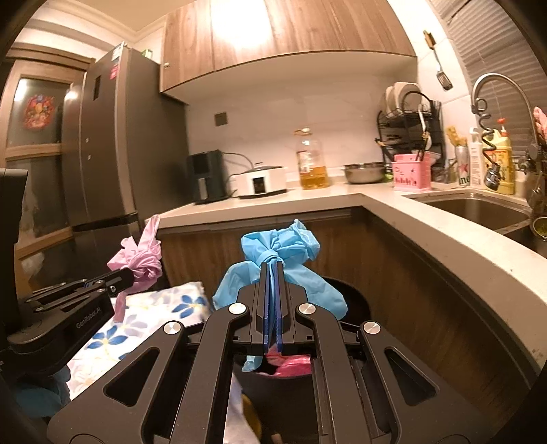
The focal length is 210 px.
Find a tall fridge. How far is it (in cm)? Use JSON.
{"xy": [124, 173], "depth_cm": 76.8}
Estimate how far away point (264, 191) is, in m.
1.028
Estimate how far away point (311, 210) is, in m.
0.770
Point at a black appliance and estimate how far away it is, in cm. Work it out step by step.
Position in the image: (205, 167)
Edge pixels: (188, 179), (225, 174)
Apparent size = sqrt((225 - 188)^2 + (179 - 174)^2) = 37 px
Actual size ≈ 22.0 cm
Distance = focal length * actual size / apparent size = 210 * 22.0 / 37 = 124.9 cm
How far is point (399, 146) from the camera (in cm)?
101.4
